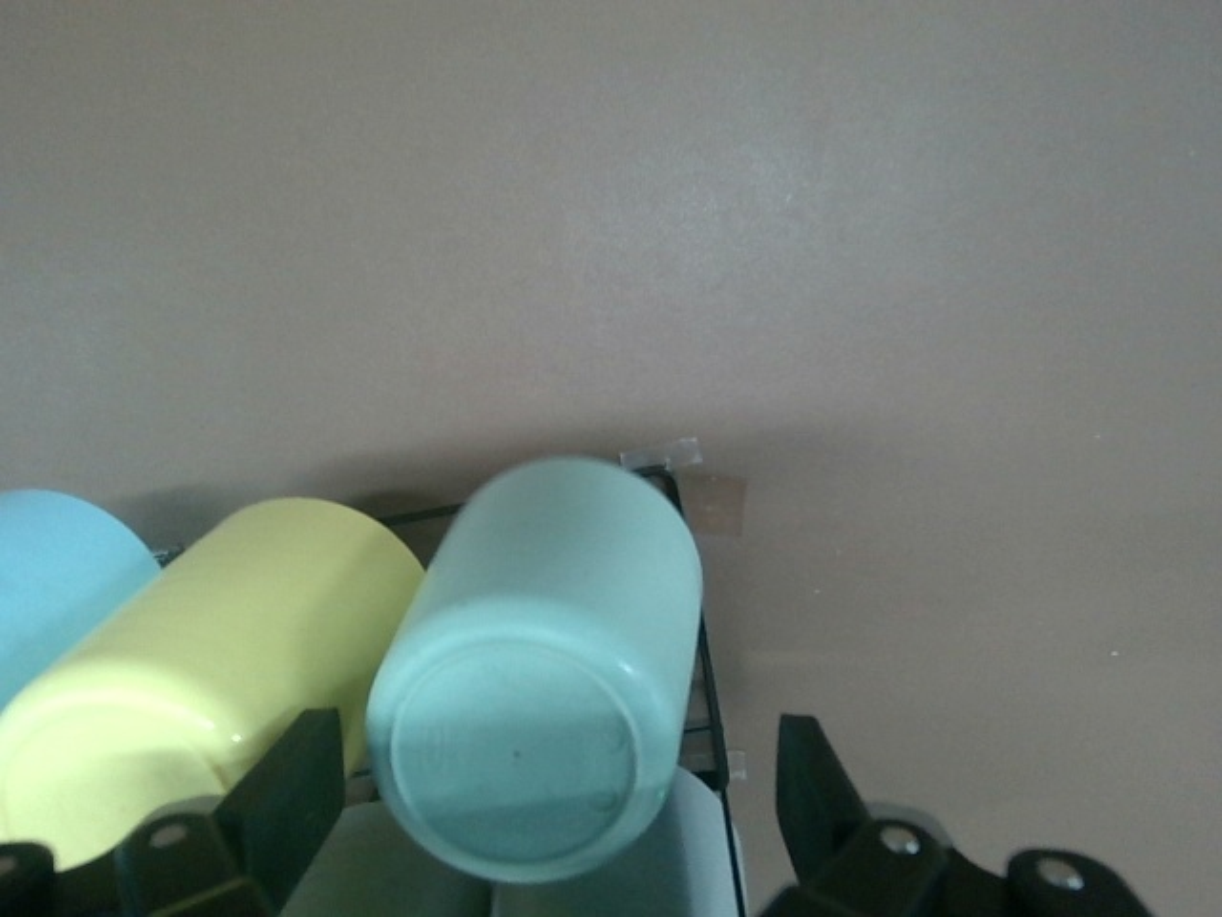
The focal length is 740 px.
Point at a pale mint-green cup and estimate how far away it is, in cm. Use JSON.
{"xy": [545, 652], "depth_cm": 14.0}
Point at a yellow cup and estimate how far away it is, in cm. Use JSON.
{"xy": [212, 660], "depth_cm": 14.5}
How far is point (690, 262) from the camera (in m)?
0.273
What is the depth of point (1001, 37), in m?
0.256
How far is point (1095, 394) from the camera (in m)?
0.275
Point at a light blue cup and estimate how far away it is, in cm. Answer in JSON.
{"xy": [56, 570], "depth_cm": 18.5}
